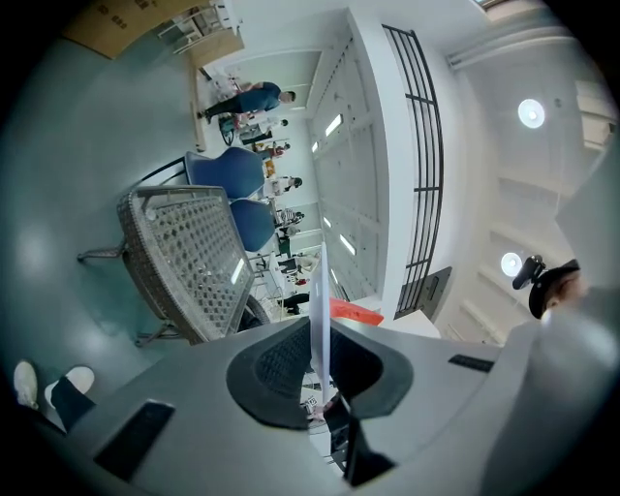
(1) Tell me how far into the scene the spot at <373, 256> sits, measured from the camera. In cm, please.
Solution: Looks like 324.8 cm.
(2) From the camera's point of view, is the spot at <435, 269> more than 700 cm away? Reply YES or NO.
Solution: NO
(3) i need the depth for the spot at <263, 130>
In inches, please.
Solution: Depth: 143.8 in.
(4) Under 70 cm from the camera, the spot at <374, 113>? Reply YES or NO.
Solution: NO
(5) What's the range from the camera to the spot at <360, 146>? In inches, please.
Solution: I'd estimate 102.3 in.
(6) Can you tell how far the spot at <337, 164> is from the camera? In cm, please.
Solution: 399.5 cm or so.
